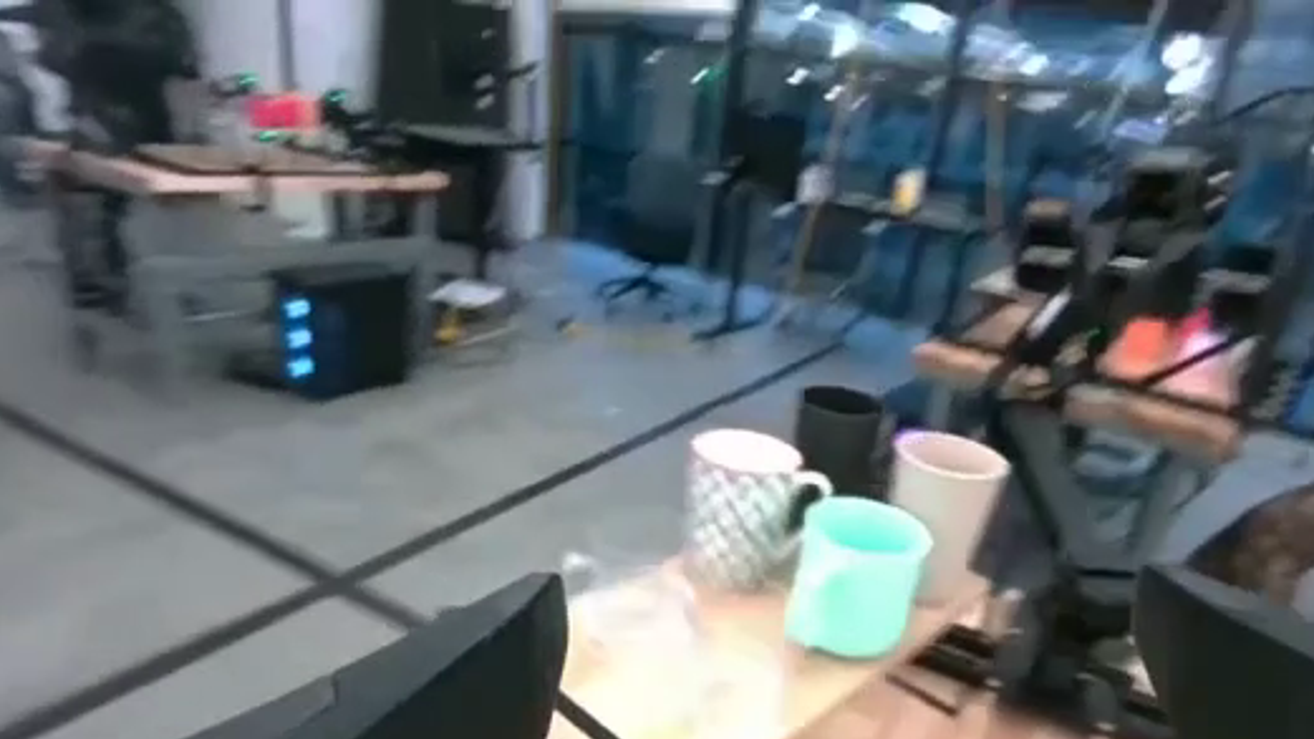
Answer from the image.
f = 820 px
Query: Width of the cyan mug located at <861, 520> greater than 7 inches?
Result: No.
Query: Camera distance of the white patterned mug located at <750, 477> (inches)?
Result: 23.3 inches.
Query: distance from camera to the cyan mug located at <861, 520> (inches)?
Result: 23.7 inches.
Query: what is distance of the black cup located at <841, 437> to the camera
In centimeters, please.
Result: 67.1 centimeters.
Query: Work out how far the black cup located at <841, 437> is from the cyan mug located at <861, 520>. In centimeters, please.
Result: 9.4 centimeters.
